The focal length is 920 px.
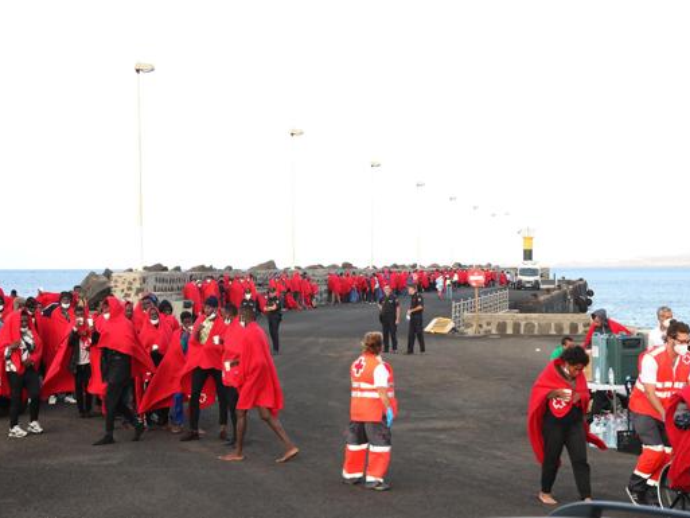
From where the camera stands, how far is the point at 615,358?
473 inches

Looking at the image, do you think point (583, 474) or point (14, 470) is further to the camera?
point (14, 470)

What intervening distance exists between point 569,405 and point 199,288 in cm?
2599

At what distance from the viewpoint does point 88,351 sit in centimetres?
1383

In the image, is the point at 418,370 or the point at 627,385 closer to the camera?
the point at 627,385

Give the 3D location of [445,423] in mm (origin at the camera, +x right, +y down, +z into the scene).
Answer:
(1473, 2398, 13480)

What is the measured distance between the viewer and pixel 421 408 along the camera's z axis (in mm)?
14887

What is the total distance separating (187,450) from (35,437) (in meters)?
2.24

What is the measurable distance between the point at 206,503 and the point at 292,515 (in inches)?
37.3

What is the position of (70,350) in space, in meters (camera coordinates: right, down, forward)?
(-4.20, 1.40, 13.96)

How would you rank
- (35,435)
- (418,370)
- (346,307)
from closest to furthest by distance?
(35,435)
(418,370)
(346,307)

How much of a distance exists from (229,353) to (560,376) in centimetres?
419

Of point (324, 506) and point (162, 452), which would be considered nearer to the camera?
point (324, 506)

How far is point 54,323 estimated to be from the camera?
47.0 ft

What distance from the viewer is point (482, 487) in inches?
367

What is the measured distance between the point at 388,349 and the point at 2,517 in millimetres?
16516

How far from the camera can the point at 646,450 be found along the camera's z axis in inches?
336

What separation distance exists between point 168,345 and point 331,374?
6.80 meters

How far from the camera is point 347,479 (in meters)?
9.53

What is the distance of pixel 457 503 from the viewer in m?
8.61

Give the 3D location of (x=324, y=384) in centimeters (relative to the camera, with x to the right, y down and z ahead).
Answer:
(-39, 241, 1767)

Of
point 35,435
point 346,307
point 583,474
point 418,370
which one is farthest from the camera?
point 346,307

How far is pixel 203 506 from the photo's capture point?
8.52 metres
